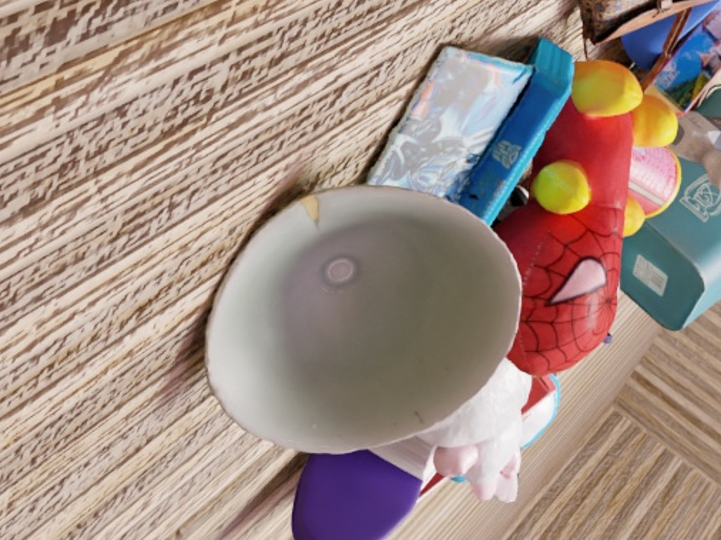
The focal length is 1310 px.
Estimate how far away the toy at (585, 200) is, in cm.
90.0
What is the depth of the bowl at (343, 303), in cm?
70.7
